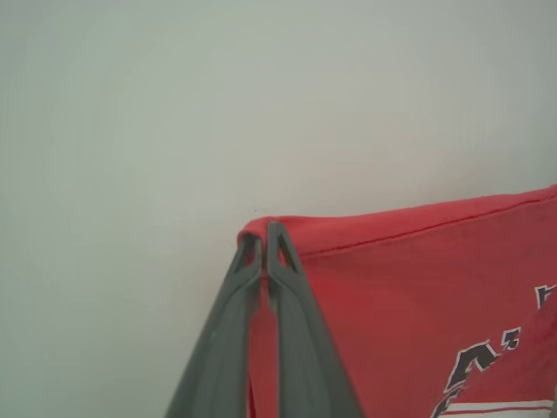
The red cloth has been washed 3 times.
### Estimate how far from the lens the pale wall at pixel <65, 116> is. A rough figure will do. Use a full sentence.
In this image, the depth of the pale wall at pixel <65, 116> is roughly 16 centimeters.

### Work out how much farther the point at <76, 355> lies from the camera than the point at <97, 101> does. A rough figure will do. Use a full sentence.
Depth-wise, the point at <76, 355> exceeds the point at <97, 101> by 5 centimeters.

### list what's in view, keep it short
Gripper fingers, red cloth with a black and white print, plain pale surface

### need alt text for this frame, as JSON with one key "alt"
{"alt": "Grey gripper fingers at the corner of a red cloth with a black and white print, against a plain pale background"}

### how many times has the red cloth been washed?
3 times

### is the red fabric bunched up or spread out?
The part in view is spread out mostly flat.

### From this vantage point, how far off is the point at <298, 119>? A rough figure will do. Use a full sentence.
Relative to the camera, the point at <298, 119> sits at a depth of 22 centimeters.

